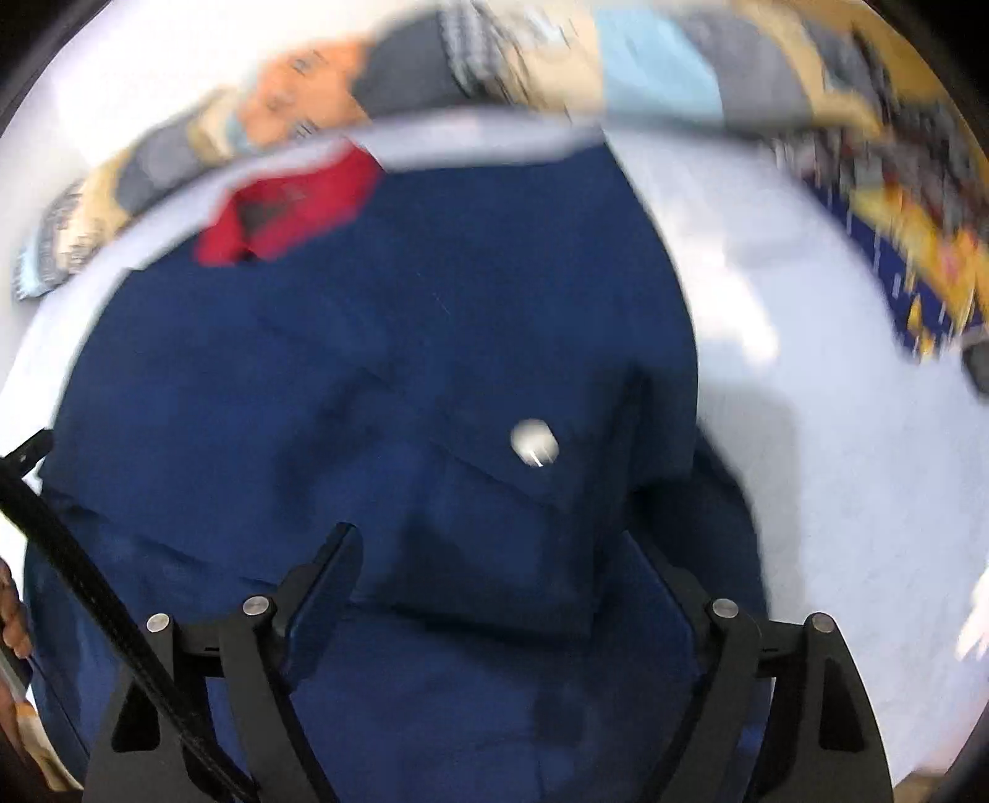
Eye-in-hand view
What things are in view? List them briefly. navy garment with red collar, pale sheet, patterned fabrics, part of a hand, black gripper
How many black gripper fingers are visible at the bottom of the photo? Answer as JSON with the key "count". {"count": 2}
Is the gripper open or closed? open
Width of the silver snap button located at column 534, row 441 please. 15mm
Farther one, the red collar located at column 290, row 210 or the silver snap button located at column 534, row 441? the red collar
